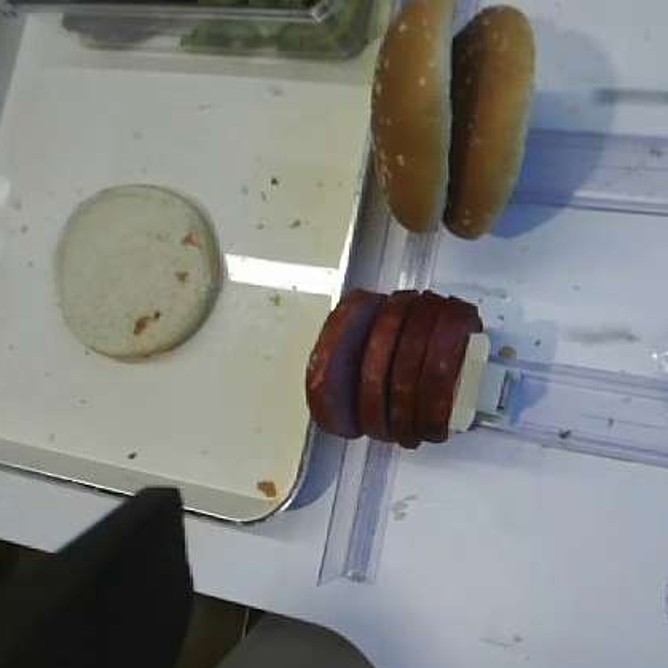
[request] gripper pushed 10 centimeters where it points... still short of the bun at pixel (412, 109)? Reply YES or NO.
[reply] YES
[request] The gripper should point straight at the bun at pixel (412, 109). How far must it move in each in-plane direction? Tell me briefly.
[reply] 0.6 centimeters left and 4.7 centimeters up, roughly.
